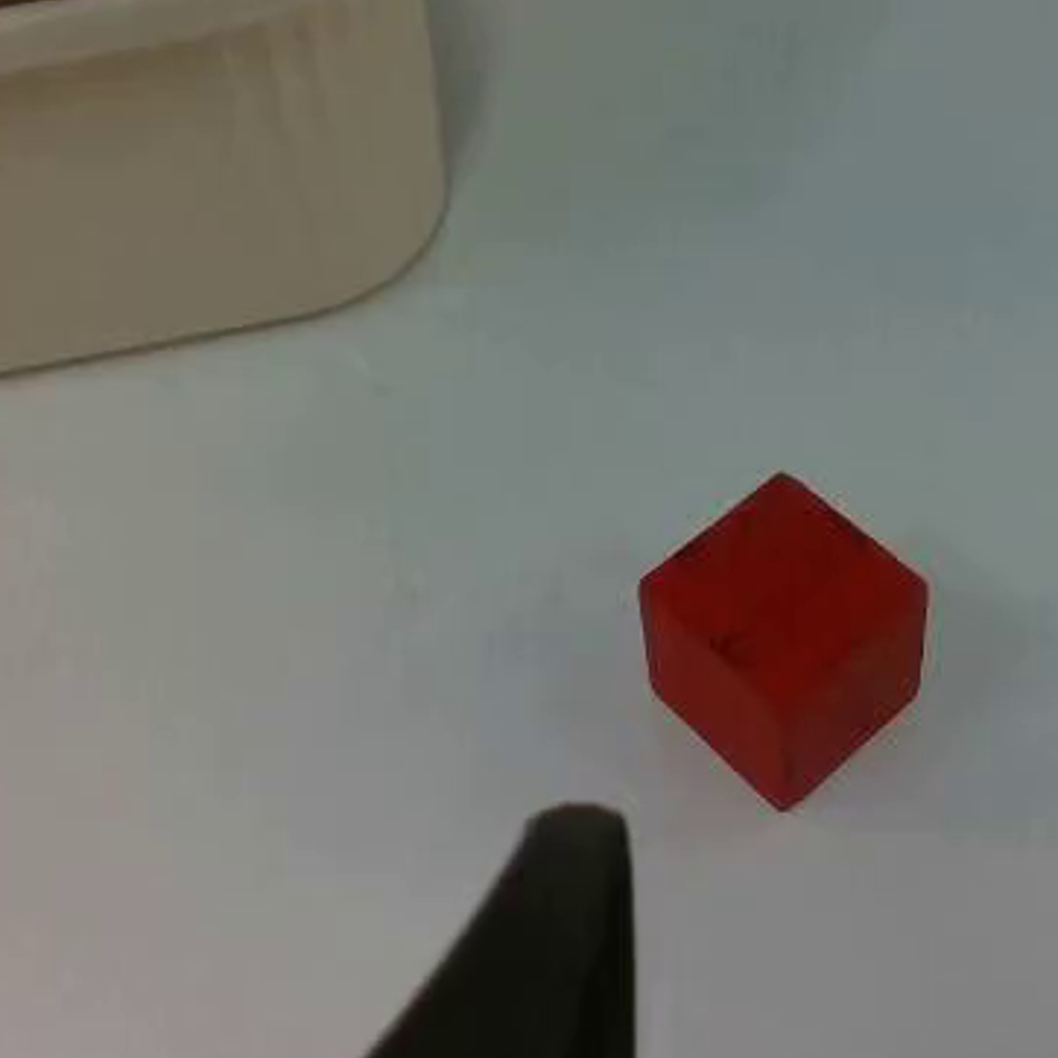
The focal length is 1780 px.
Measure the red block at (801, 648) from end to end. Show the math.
Actual size: about 6.6 cm
Endpoints: (693, 540), (881, 728)
Size in the image = sqrt((881 - 693)^2 + (728 - 540)^2) = 266 px
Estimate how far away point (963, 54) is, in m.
0.609
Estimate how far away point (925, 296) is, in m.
0.533
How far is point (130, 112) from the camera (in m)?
0.458
